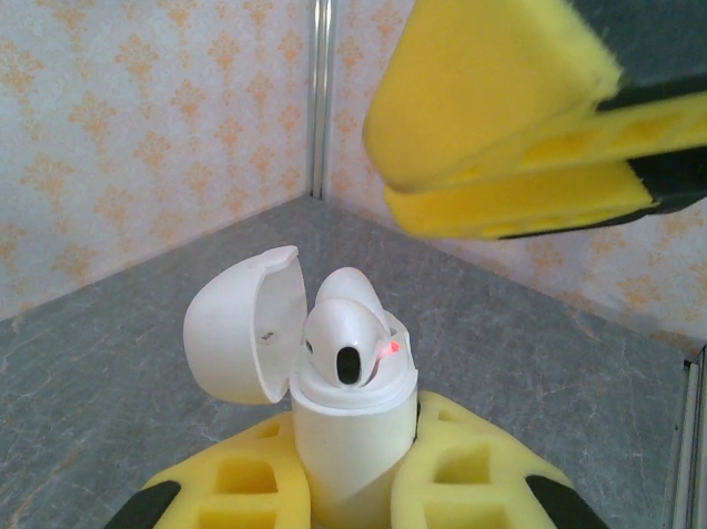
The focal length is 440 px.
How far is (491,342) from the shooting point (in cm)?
58.2

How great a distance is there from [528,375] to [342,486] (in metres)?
0.528

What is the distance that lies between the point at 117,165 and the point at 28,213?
0.411ft

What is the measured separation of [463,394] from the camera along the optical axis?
50.1 centimetres

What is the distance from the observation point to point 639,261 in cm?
63.8

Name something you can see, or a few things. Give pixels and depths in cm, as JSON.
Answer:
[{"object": "white earbud", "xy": [344, 343], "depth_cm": 6.3}]

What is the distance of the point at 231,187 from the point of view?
2.554 ft

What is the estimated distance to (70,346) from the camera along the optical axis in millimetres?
510

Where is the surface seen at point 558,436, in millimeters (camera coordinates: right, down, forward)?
(219, 183, 463)

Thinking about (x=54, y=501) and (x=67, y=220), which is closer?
(x=54, y=501)

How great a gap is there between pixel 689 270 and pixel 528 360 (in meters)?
0.272

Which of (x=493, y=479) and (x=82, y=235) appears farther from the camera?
(x=82, y=235)

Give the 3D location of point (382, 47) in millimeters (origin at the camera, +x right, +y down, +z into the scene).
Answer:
(49, -373, 746)

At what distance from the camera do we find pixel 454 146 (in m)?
0.068

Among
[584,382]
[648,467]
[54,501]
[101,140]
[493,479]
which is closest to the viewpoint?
[493,479]

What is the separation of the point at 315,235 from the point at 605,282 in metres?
0.477

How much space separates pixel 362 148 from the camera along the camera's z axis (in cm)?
85.4

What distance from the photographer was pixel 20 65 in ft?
1.550
